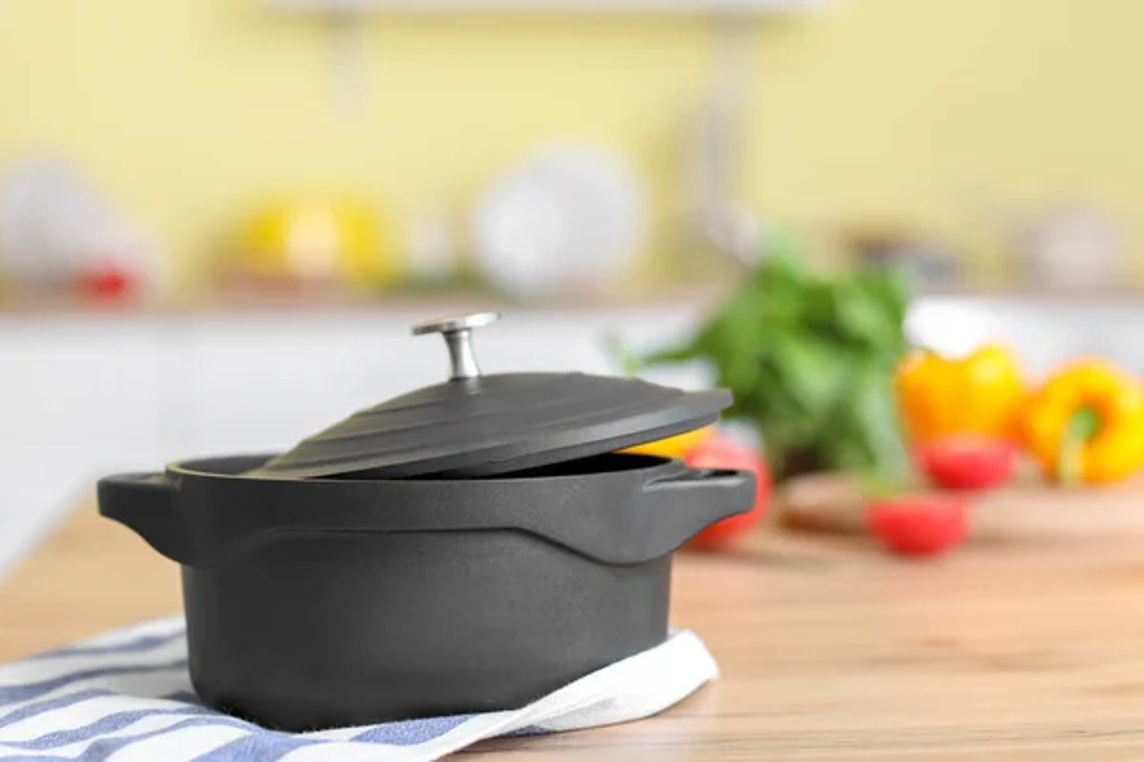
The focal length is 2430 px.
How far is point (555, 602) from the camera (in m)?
1.070
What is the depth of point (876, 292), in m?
1.668
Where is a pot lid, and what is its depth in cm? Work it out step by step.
Position in the image: (496, 420)
Edges: (256, 473), (729, 393)
Size in pixels = sqrt((729 - 256)**2 + (473 - 393)**2) = 480 px
Actual size ~ 21.1 cm
Depth = focal length * actual size / size in pixels = 2430 * 21.1 / 480 = 106.8 cm
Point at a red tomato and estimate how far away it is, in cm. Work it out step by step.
Position in the image: (736, 461)
Edges: (729, 439), (731, 541)
Size in pixels = sqrt((731 - 729)**2 + (541 - 439)**2) = 102 px
Actual size ~ 6.8 cm
Depth = focal length * actual size / size in pixels = 2430 * 6.8 / 102 = 162.0 cm
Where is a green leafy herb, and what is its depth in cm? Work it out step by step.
Position in the image: (807, 362)
Edges: (731, 294), (906, 458)
Size in pixels = sqrt((906 - 731)**2 + (458 - 294)**2) = 240 px
Actual size ~ 16.6 cm
Depth = focal length * actual size / size in pixels = 2430 * 16.6 / 240 = 168.1 cm
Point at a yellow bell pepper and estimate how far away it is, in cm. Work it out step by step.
Position in the image: (960, 395)
Edges: (898, 397), (1022, 393)
Size in pixels = sqrt((1022 - 898)**2 + (397 - 393)**2) = 124 px
Actual size ~ 9.2 cm
Depth = focal length * actual size / size in pixels = 2430 * 9.2 / 124 = 180.3 cm
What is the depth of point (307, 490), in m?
1.038
